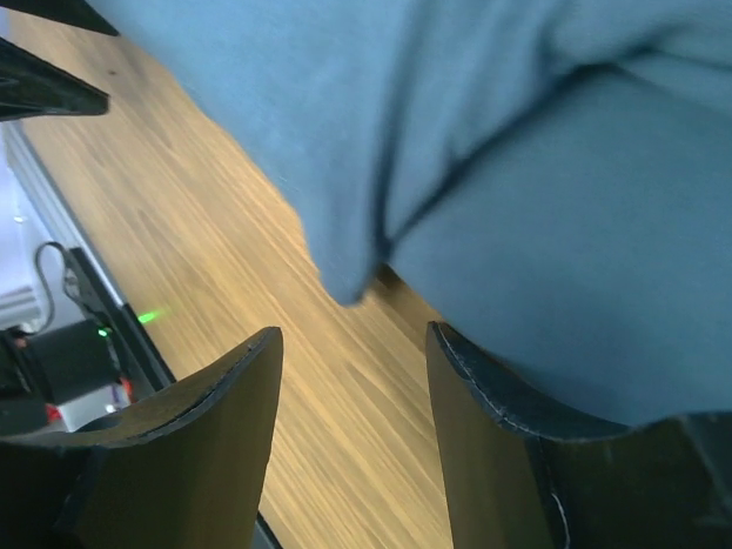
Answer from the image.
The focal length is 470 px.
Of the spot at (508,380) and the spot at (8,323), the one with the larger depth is the spot at (8,323).
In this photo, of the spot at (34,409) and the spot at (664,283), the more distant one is the spot at (34,409).
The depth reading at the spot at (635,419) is 10.8 centimetres.
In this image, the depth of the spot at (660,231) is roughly 9.4 centimetres.
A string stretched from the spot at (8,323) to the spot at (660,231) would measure 74.1 centimetres.
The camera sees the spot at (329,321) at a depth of 18.9 centimetres.
